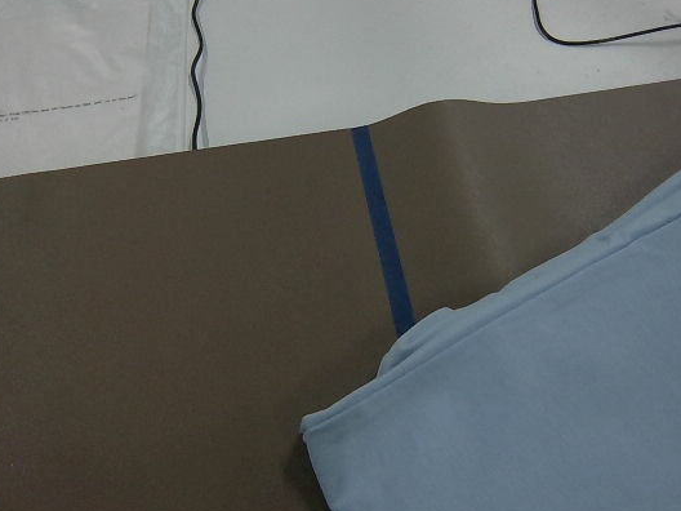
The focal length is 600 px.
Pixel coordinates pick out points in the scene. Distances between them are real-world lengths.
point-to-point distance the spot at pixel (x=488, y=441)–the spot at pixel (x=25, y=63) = 52.6 cm
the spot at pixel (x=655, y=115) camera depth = 35.0 cm
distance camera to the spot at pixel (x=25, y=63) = 55.3 cm
